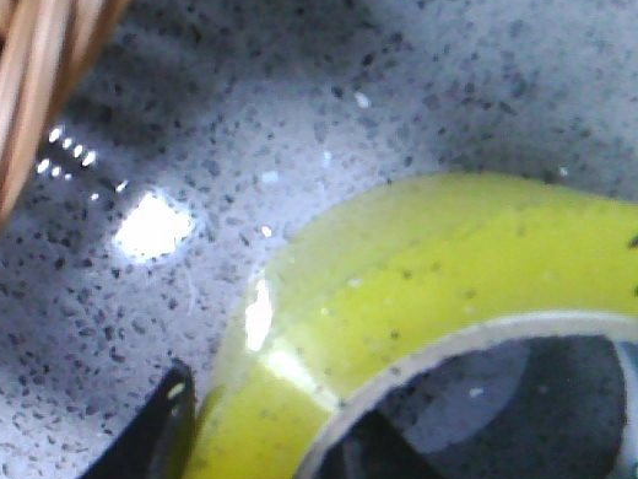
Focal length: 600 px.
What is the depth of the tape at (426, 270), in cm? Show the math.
True span ≈ 6.6 cm
Edge pixels: (193, 449), (615, 200)
Span in the image = √((615 - 193)² + (449 - 200)²) = 490 px
Distance from the camera = focal length · true span / span in the image = 600 · 6.6 / 490 = 8.1 cm
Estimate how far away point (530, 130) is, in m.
0.123
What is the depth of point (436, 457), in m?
0.138
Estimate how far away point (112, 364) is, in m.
0.135
